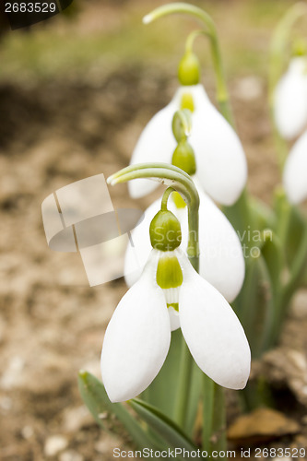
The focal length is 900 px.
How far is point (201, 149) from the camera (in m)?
0.176
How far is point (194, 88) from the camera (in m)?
0.183
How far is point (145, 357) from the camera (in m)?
0.147
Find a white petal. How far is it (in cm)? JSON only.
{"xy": [136, 339], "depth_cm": 14.6}
